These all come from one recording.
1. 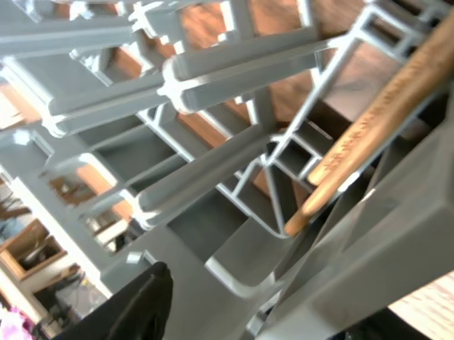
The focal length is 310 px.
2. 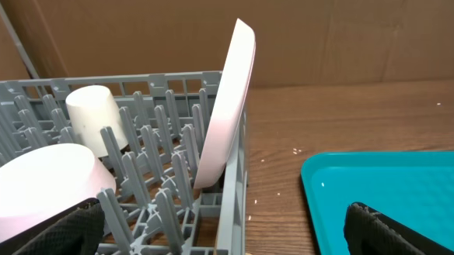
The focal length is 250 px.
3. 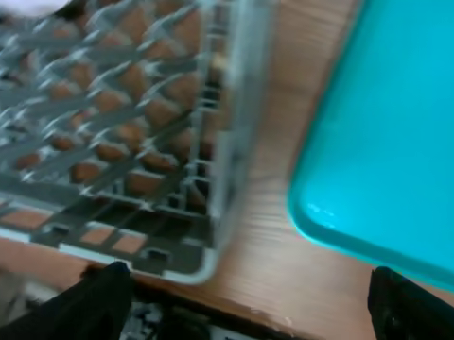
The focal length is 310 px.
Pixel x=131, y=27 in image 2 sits 55 centimetres from the camera.
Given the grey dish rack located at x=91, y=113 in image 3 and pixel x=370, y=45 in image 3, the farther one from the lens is the grey dish rack located at x=91, y=113 in image 3.
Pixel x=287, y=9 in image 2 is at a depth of 52 centimetres.
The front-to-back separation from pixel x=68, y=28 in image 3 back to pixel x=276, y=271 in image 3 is 6 centimetres.
